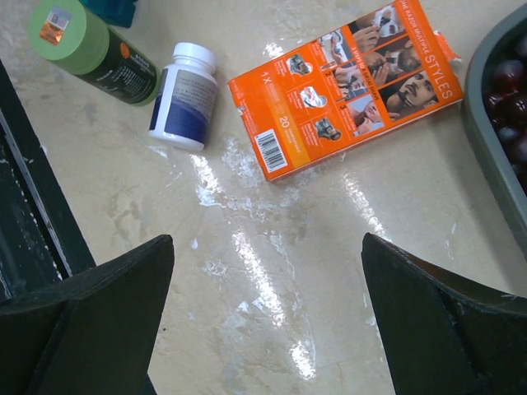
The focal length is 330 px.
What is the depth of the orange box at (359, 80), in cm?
27.3
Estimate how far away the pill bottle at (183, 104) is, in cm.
28.5
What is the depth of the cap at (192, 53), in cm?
28.5
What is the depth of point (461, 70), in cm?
27.7
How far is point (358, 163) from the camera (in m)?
0.293
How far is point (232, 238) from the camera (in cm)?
31.2
